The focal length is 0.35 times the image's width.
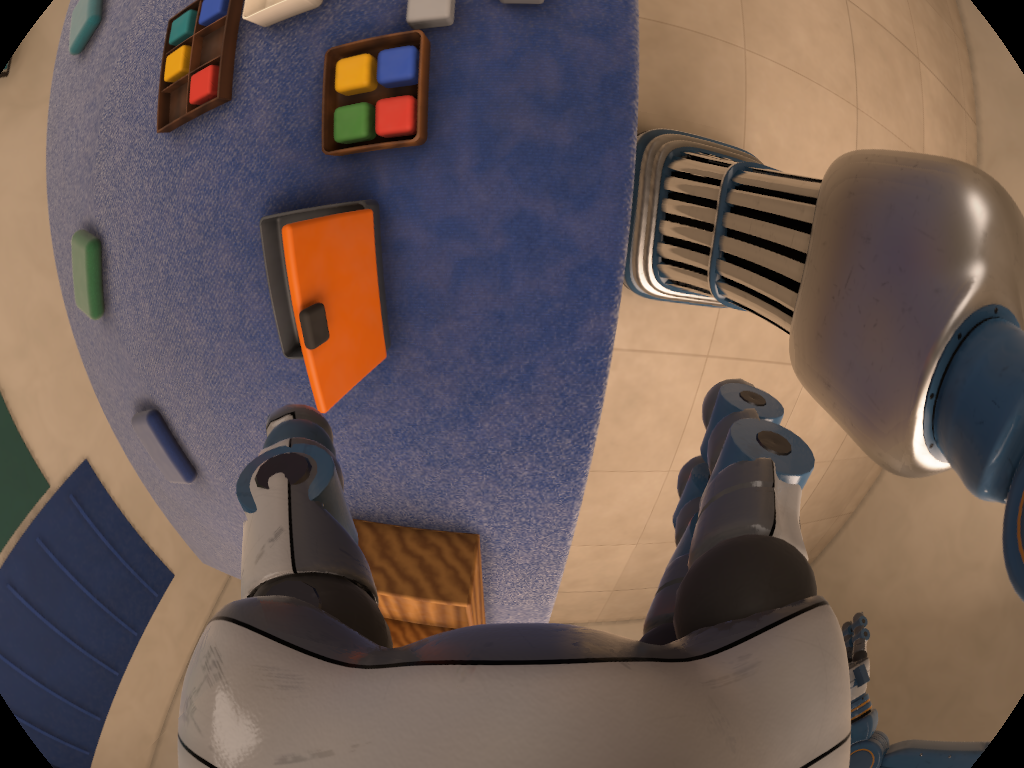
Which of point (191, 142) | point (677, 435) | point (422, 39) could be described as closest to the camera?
point (422, 39)

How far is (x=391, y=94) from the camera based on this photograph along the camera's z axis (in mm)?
301

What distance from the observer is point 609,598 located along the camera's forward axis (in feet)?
7.322

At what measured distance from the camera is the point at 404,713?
2.1 centimetres

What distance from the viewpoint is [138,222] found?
0.352 metres

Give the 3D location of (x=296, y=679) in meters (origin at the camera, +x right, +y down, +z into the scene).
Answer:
(-0.025, 0.034, 0.026)

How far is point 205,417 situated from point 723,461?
0.851 metres

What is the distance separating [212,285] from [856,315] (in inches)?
33.72

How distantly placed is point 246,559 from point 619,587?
103.31 inches

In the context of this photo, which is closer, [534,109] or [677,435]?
[534,109]

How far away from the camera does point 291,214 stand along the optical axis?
369 mm

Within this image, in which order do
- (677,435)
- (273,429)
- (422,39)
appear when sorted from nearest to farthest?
(273,429)
(422,39)
(677,435)

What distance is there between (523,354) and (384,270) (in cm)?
20.9

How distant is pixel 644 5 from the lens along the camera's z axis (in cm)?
63.4

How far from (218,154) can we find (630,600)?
3043 mm

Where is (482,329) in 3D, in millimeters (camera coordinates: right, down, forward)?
(-37, -69, 453)

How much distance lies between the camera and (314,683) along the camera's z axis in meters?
0.026

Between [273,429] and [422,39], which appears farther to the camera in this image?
[422,39]

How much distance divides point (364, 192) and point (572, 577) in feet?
7.600

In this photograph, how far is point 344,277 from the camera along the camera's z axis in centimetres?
31.3

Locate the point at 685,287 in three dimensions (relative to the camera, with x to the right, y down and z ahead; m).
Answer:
(0.429, -0.239, 0.801)

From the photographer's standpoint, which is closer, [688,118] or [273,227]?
[273,227]

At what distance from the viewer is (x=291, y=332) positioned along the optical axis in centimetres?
44.9
